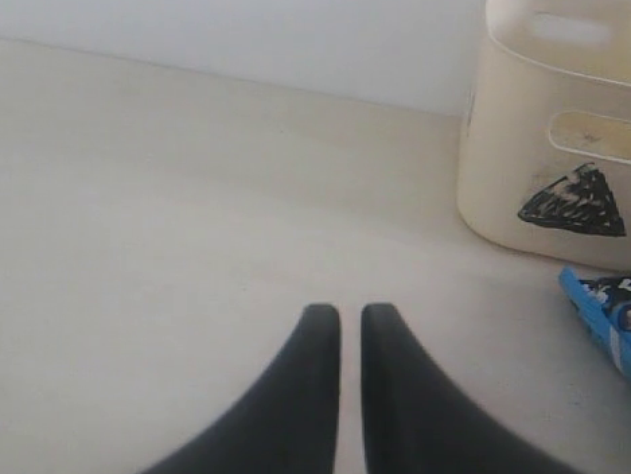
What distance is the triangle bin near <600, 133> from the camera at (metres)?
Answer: 0.457m
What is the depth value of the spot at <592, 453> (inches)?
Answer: 13.1in
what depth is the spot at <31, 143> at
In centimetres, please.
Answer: 52.9cm
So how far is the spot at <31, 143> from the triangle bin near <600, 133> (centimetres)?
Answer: 42.7cm
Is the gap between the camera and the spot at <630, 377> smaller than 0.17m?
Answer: no
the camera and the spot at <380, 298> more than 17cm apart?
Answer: yes
